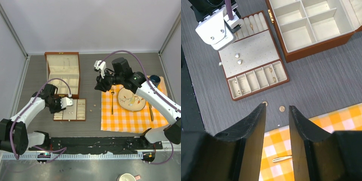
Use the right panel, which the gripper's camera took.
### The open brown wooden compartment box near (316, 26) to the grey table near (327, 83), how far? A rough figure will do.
161 mm

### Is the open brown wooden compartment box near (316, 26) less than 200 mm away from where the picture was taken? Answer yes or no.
no

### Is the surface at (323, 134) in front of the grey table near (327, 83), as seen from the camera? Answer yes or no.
yes

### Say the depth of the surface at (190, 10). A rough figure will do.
459 mm

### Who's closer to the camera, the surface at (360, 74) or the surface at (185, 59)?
the surface at (360, 74)

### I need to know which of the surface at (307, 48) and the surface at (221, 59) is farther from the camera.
the surface at (221, 59)

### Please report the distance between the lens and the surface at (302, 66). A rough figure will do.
397 mm

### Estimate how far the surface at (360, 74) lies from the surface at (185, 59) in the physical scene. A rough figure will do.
491 mm

